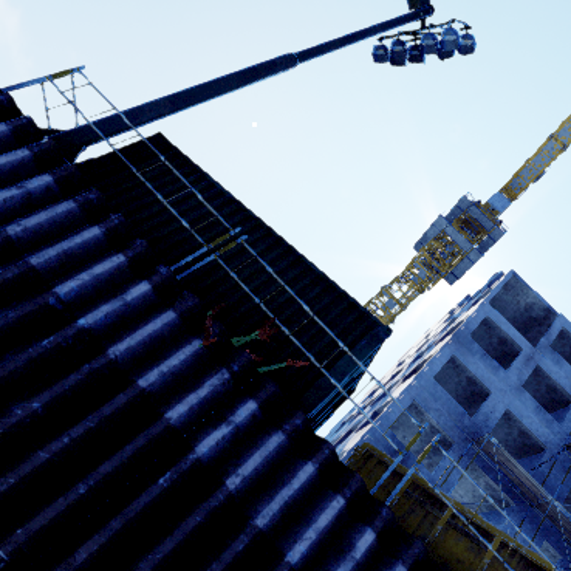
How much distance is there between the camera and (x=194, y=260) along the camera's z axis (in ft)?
27.7

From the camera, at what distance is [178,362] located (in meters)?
5.99

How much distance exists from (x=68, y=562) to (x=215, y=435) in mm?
1756

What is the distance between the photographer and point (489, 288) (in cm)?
3248

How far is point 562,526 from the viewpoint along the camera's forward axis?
73.3 feet

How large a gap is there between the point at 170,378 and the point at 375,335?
356 cm

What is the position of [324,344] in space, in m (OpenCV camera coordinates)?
(0.64, 0.94, 7.84)

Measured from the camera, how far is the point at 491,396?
2578 centimetres

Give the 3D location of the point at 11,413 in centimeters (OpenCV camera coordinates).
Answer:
(-275, 131, 528)

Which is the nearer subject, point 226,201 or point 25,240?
point 25,240

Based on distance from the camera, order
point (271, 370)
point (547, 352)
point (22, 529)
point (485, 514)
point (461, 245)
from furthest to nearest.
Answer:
point (461, 245) > point (547, 352) > point (485, 514) > point (271, 370) > point (22, 529)

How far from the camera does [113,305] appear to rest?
614 centimetres

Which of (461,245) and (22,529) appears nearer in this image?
(22,529)

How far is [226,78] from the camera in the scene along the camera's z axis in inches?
386

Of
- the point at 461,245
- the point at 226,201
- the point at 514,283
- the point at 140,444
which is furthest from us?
the point at 461,245

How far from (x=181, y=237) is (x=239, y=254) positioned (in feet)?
3.31

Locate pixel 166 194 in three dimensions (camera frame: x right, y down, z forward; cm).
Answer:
(-212, -165, 926)

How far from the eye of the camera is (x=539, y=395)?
2952 centimetres

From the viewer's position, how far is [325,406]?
8.73m

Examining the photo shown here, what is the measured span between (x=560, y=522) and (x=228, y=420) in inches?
876

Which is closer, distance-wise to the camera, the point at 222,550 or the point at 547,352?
the point at 222,550

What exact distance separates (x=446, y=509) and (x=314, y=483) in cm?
327

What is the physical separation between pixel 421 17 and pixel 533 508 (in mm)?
22095
